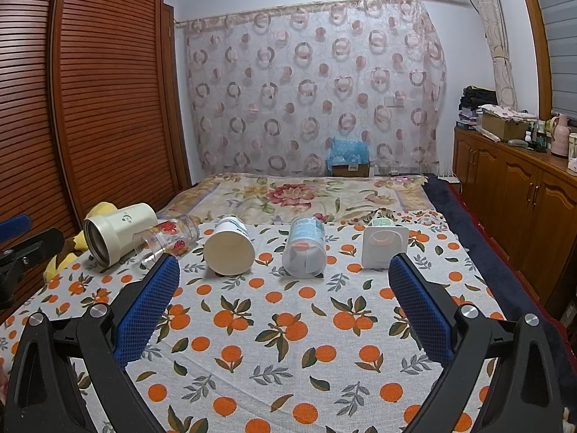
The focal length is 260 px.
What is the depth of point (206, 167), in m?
2.480
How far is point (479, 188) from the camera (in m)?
1.500
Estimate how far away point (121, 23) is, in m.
0.883
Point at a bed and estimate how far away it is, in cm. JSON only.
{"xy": [285, 363], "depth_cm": 20.5}
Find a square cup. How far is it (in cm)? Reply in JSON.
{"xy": [384, 244], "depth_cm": 32.1}
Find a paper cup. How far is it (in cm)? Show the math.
Location: (229, 246)
Edges: (212, 233), (251, 267)
Span in pixels = √((251 − 212)² + (267 − 233)²) = 52 px
Physical span ≈ 7.2 cm
Depth = focal length × physical span ÷ span in pixels = 260 × 7.2 ÷ 52 = 36.0 cm
